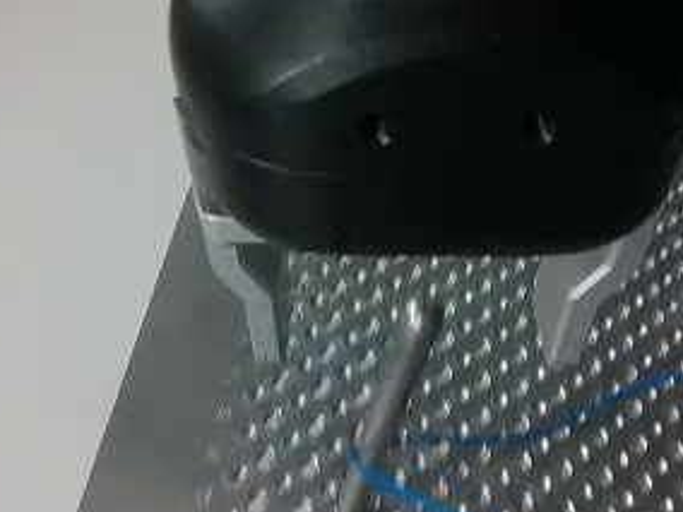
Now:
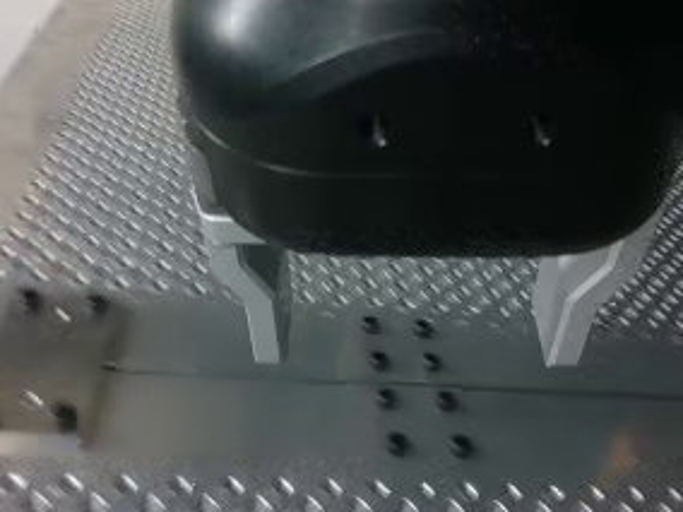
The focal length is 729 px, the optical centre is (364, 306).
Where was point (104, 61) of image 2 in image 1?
out of view
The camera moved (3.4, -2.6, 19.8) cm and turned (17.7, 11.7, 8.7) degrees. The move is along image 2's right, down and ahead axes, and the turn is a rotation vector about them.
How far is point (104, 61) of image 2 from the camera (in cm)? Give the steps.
Match in image 1: out of view, so can't triangulate
Estimated depth ~ 65.7 cm
